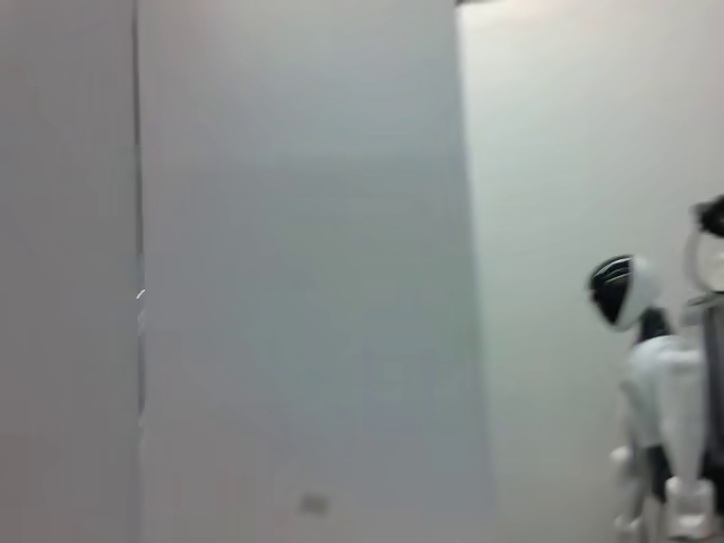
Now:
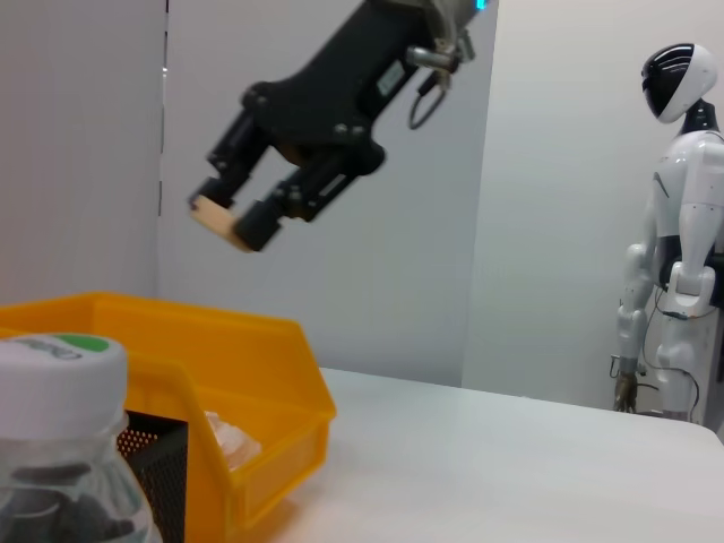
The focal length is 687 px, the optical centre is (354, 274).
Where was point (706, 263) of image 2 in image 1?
[700, 474]
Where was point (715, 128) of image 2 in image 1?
[672, 332]
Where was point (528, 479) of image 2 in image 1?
out of view
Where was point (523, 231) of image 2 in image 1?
[498, 441]
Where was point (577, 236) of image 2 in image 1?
[554, 441]
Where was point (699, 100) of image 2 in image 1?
[649, 306]
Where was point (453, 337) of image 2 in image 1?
out of view
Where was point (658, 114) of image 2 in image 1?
[611, 324]
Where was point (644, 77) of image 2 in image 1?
[590, 291]
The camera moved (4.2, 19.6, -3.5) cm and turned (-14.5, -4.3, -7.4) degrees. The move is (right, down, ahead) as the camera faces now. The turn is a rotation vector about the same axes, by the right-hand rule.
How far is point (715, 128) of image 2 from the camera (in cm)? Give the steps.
Same point in image 1: (672, 332)
Lens distortion: small
Corrected for the turn = (672, 332) rotated by (14.5, 4.3, 7.4) degrees = (739, 202)
Parallax in y = 202 - 128 = 74 px
Pixels from centre = 202 - 274 = -72 px
Depth = (focal length * move down - pixels from centre * move ahead) / parallax = (687 * 19.6 - (-72) * (-3.5)) / 74 = (13465.2 - 252) / 74 = 13213.2 / 74 = 178.6 cm
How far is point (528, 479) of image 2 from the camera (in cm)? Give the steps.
Same point in image 1: out of view, so can't triangulate
Depth by eye ≈ 54.8 cm
